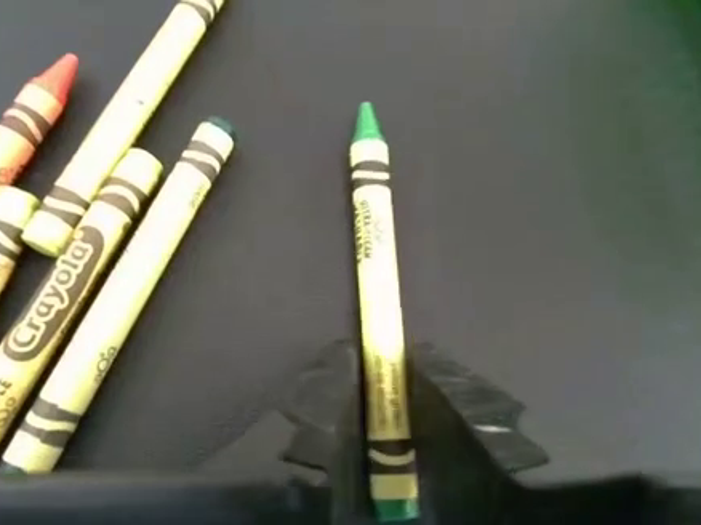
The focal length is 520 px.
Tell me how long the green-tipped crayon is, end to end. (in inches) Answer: approx. 4 inches
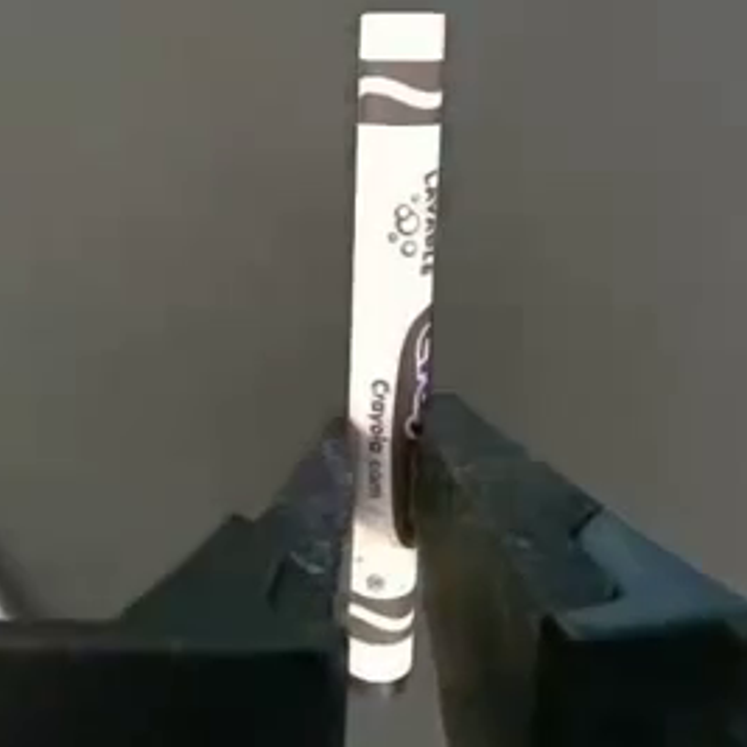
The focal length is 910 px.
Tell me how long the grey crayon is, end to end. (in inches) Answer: approx. 3 inches
